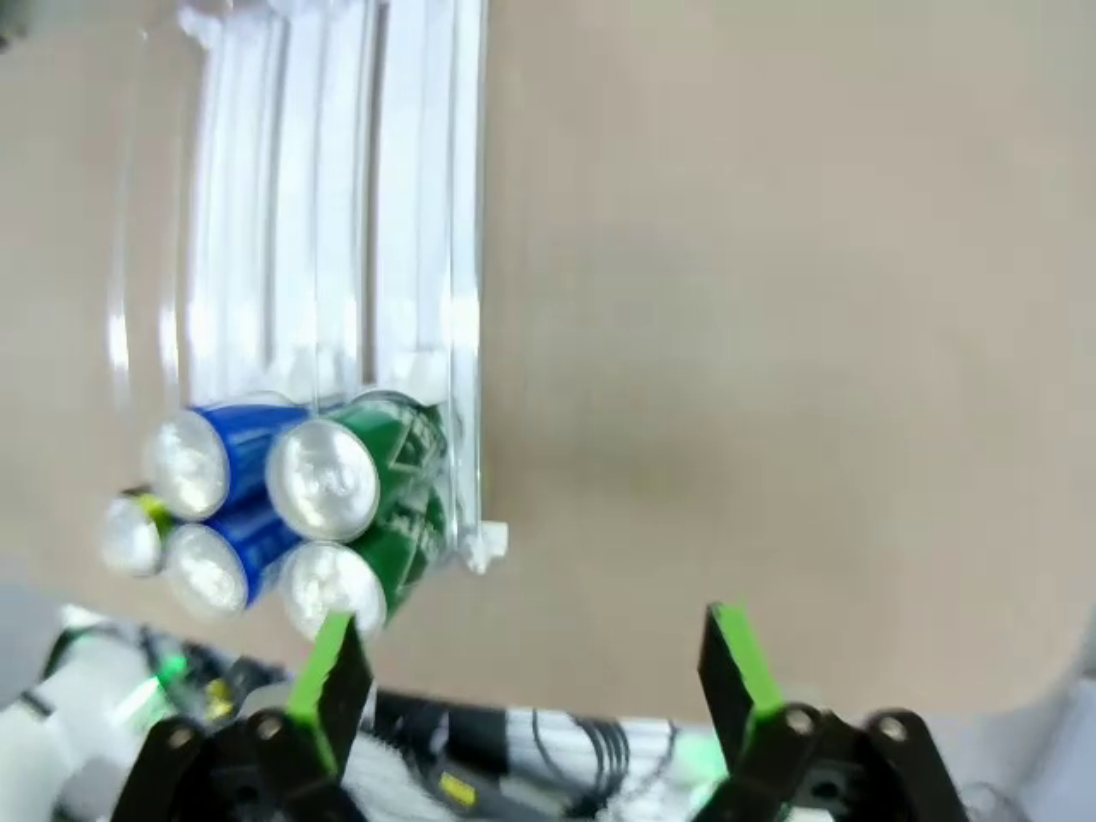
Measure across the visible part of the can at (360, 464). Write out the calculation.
True size ≈ 4.7 cm
Edge pixels: (322, 416), (391, 503)
Size in the image = √((391 − 322)² + (503 − 416)²) = 111 px
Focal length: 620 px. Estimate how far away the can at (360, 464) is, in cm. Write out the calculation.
Depth = focal length × true size ÷ size in the image = 620 × 4.7 ÷ 111 = 26.3 cm
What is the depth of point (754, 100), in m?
0.319
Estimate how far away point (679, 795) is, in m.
0.558
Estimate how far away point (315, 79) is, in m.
0.347
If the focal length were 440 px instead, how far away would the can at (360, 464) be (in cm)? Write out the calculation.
Depth = focal length × true size ÷ size in the image = 440 × 4.7 ÷ 111 = 18.6 cm
